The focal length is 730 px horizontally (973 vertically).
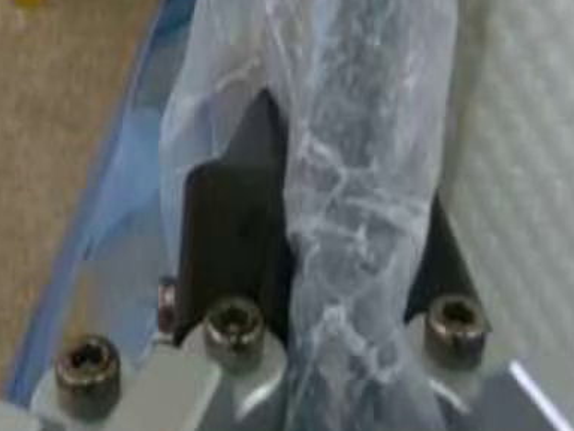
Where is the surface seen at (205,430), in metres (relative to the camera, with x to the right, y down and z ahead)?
(-0.009, 0.017, 0.081)

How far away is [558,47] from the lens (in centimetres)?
15.8

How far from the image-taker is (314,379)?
0.320ft

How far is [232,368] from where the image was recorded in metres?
0.092

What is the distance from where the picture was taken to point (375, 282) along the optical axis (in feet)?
0.331

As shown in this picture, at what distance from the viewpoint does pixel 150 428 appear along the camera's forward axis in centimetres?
7.7

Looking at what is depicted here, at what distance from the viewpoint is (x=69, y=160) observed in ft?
1.677

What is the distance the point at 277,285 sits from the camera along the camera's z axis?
0.103 meters

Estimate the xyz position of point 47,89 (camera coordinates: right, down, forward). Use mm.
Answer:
(-184, -72, 544)

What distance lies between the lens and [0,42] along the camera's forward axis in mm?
557

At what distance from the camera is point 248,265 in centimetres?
10.3
